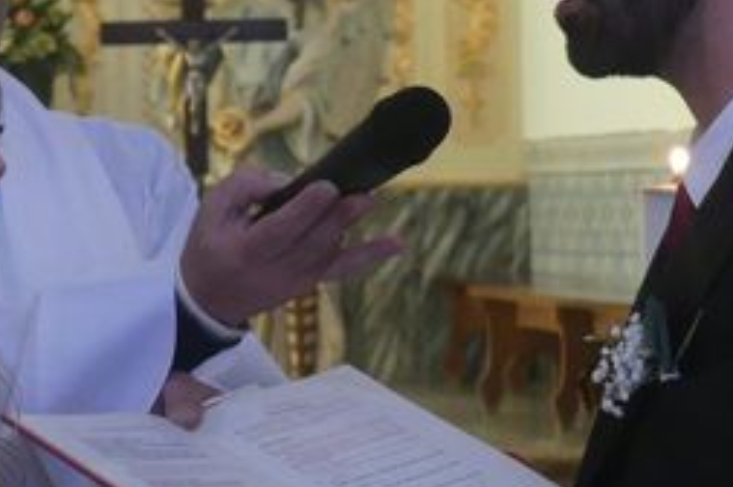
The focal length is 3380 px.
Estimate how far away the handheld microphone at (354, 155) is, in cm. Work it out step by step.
Edge pixels: (256, 217), (411, 85)
True size across the line of sight ≈ 18.0 cm
Size in the image = √((411 − 256)² + (217 − 85)²) = 204 px
Depth = focal length × true size / size in the image = 3380 × 18.0 / 204 = 298.2 cm
